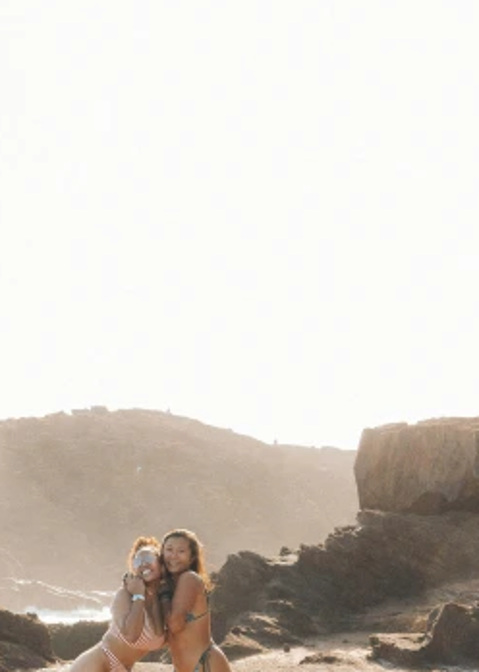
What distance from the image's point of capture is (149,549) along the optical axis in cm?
667

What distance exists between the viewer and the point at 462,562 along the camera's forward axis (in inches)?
1001

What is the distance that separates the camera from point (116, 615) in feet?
21.8

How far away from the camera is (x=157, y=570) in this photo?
22.0 feet

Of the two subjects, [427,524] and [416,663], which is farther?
[427,524]

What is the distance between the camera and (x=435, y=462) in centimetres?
2747

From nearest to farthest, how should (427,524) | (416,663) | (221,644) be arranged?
(416,663) < (221,644) < (427,524)

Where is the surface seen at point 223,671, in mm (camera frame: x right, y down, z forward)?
(-98, 2078, 6644)

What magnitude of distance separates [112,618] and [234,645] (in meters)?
14.1

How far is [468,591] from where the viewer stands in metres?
24.1

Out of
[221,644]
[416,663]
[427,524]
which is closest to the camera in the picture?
[416,663]

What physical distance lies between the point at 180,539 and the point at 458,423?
71.7 feet

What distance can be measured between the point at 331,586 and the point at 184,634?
1892 cm

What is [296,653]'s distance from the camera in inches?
794

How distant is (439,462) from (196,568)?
21051 millimetres

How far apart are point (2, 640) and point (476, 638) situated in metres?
8.49

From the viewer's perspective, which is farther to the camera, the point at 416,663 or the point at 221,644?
the point at 221,644

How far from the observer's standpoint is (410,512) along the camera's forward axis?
90.4 feet

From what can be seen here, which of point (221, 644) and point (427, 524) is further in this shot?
point (427, 524)

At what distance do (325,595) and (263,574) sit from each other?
1567 mm

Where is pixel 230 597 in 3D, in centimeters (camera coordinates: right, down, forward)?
(-19, 610, 2512)

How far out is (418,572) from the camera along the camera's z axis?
2564cm

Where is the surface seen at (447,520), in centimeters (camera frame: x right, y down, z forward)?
(498, 448, 2660)
